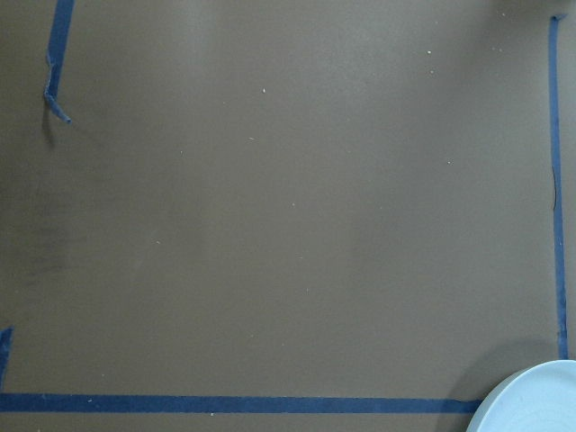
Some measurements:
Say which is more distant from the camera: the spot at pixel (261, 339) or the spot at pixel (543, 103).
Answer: the spot at pixel (543, 103)
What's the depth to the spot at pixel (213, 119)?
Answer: about 28.4 cm
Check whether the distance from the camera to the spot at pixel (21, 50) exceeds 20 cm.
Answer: yes
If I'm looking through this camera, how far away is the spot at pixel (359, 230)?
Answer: about 30.3 cm
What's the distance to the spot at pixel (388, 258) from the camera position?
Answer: about 30.6 cm
